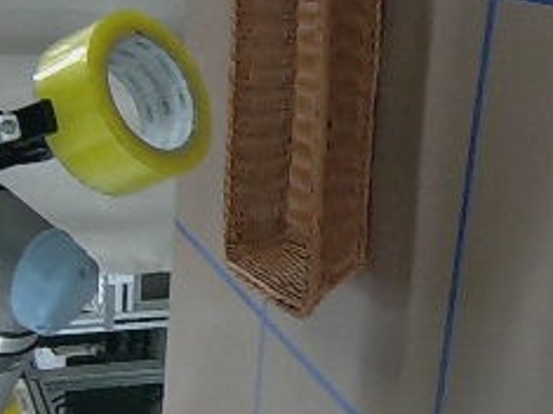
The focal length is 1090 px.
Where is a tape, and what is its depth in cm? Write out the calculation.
Position in the image: (125, 85)
Endpoints: (84, 28), (160, 180)
Span in pixels = sqrt((160 - 84)**2 + (180 - 28)**2) = 170 px
Physical span ~ 10.5 cm
Depth = focal length * physical span / span in pixels = 1090 * 10.5 / 170 = 67.3 cm
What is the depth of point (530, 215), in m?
0.72
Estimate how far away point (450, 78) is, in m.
0.81
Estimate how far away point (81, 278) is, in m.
0.80
